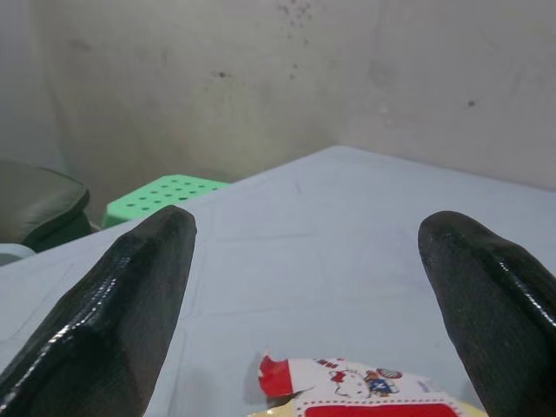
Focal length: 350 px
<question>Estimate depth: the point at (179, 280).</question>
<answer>8.9cm.</answer>
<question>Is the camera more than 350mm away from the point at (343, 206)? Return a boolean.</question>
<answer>True</answer>
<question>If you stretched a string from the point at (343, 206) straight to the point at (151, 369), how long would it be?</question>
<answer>41.1cm.</answer>
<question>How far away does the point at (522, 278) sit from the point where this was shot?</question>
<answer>6.5cm.</answer>
